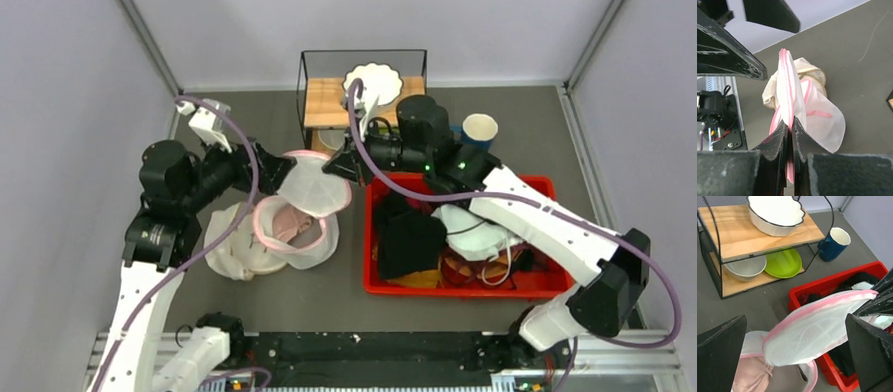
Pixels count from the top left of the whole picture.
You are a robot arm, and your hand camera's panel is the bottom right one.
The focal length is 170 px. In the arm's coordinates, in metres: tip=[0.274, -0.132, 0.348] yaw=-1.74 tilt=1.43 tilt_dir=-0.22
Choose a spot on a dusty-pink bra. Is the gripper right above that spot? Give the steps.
Dusty-pink bra: pixel (749, 376)
Spot straight below the gripper: (784, 331)
Offset right in the image: about -0.005 m
Offset up in the image: about -0.012 m
Image right, in the arm's axes = (cos(yaw), sin(yaw)) = (cos(-1.74), sin(-1.74)) = (-0.168, -0.986)
Image up, in the arm's axes = (-sin(yaw), cos(yaw)) = (0.986, -0.168)
Move = offset right * image right + offset up * image up = -0.005 * (-0.168, -0.986) + (-0.012) * (0.986, -0.168) = (-0.011, 0.007) m
Goal = tip + move = (0.274, -0.132) + (-0.011, 0.007) = (0.263, -0.125) m
Distance to move = sqrt((-0.011)^2 + 0.007^2) = 0.013 m
Lined up (within 0.02 m)? 0.013 < 0.02, so yes
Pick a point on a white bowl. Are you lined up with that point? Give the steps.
White bowl: pixel (776, 213)
Spot straight below the gripper: (784, 331)
Offset right in the image: about -0.010 m
Offset up in the image: about 0.319 m
Image right, in the arm's axes = (cos(yaw), sin(yaw)) = (cos(-1.74), sin(-1.74)) = (-0.168, -0.986)
Image up, in the arm's axes = (-sin(yaw), cos(yaw)) = (0.986, -0.168)
Move = offset right * image right + offset up * image up = -0.010 * (-0.168, -0.986) + 0.319 * (0.986, -0.168) = (0.316, -0.044) m
Goal = tip + move = (0.274, -0.132) + (0.316, -0.044) = (0.590, -0.176) m
Distance to move = sqrt(0.316^2 + (-0.044)^2) = 0.319 m
Lined up (within 0.02 m)? 0.319 >= 0.02, so no
